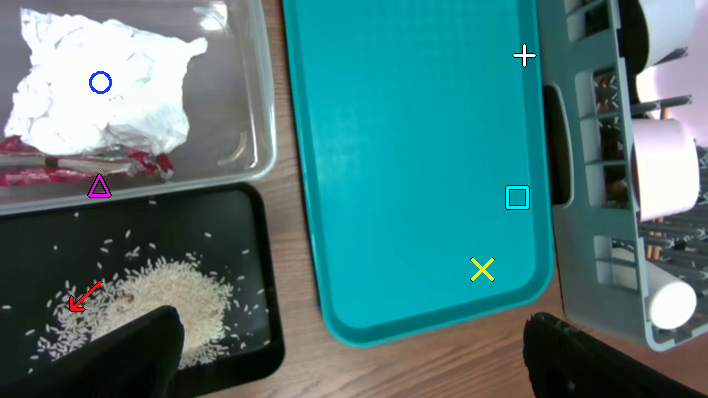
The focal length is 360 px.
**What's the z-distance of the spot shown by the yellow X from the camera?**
442 millimetres.

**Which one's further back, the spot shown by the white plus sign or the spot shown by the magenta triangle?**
The spot shown by the white plus sign.

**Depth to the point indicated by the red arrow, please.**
316 millimetres.

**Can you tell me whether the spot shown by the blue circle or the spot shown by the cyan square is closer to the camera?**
The spot shown by the blue circle.

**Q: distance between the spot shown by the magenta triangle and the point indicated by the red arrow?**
113 millimetres.

